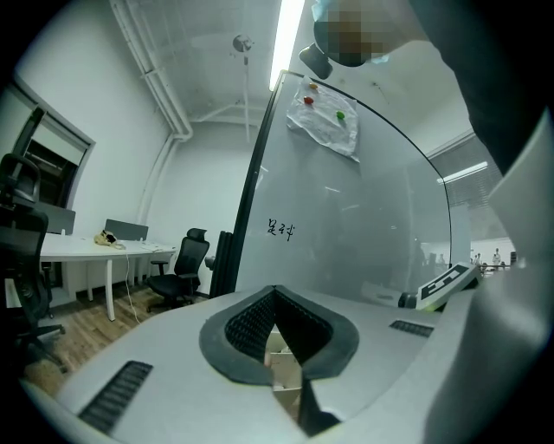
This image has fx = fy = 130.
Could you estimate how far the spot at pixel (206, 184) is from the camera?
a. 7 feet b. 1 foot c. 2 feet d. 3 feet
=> a. 7 feet
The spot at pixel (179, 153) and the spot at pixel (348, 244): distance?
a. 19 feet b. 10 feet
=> b. 10 feet
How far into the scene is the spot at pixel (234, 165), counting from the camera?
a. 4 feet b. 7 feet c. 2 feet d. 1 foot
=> b. 7 feet
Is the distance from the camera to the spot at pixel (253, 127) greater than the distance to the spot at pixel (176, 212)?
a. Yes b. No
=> a. Yes
